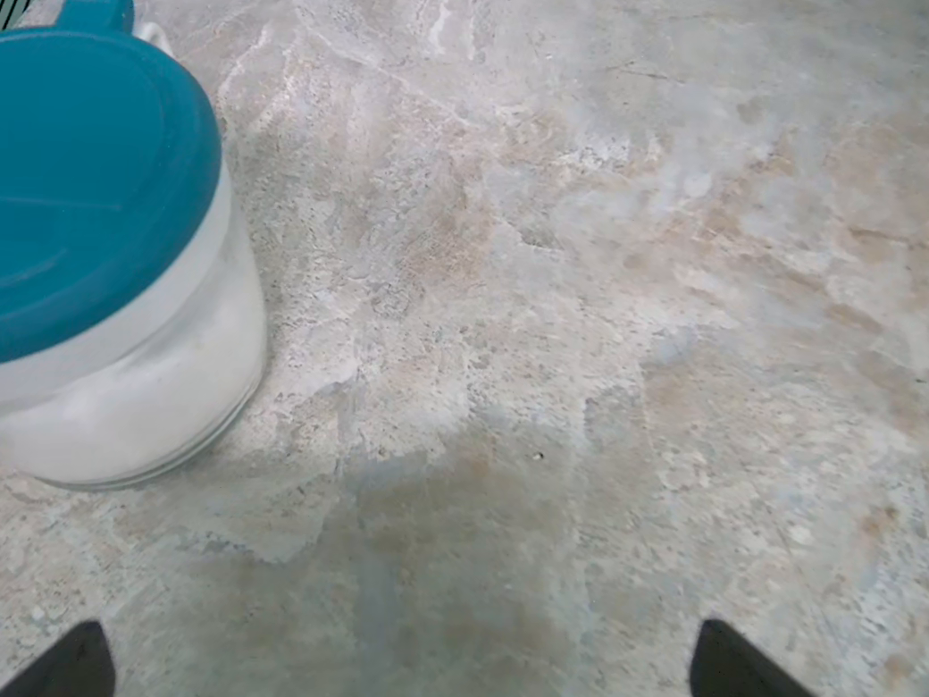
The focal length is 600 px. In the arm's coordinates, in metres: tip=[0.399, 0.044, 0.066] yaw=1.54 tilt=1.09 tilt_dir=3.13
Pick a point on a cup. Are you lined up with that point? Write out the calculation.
Cup: at (2, 193)
Where the gripper would land if lowered vertically: (405, 687)
Gap right in the picture ≈ -0.075 m
Gap up in the picture ≈ 0.072 m
Picture right, in the arm's axes = (cos(yaw), sin(yaw)) = (cos(1.54), sin(1.54)) = (0.031, 1.000)
Picture up, in the arm's axes = (-sin(yaw), cos(yaw)) = (-1.000, 0.031)
Move = gap right · picture right + gap up · picture up = -0.075 · (0.031, 1.000) + 0.072 · (-1.000, 0.031) = (-0.074, -0.073) m
New position = tip + move = (0.399, 0.044) + (-0.074, -0.073) = (0.325, -0.029) m
Distance to move = √((-0.074)² + (-0.073)²) = 0.104 m
Lined up (within 0.02 m)? 0.104 ≥ 0.02, so no
